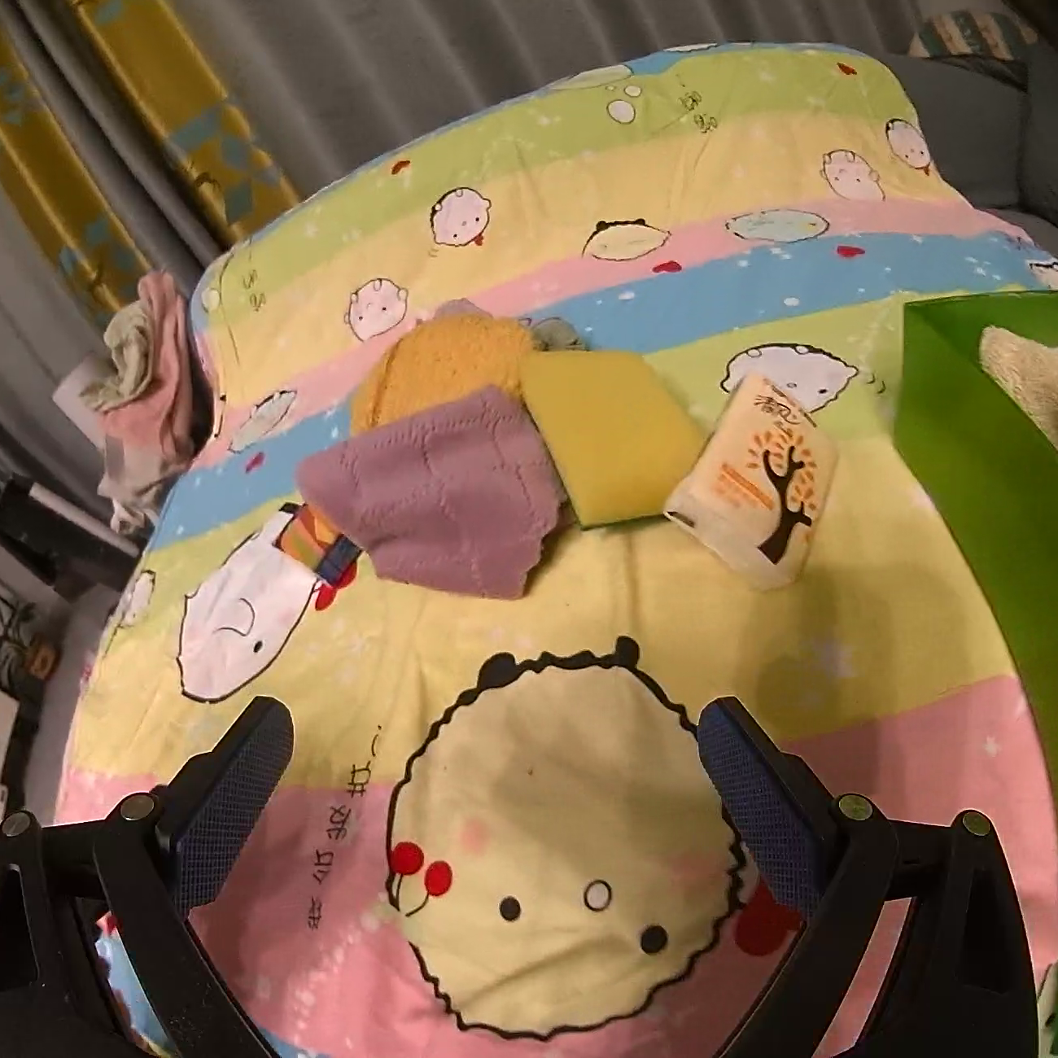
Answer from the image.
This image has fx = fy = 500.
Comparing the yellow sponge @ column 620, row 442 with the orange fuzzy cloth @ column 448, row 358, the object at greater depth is the orange fuzzy cloth.
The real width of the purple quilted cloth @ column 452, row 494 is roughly 96 mm.
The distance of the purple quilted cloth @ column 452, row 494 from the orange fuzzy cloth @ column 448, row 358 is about 106 mm.
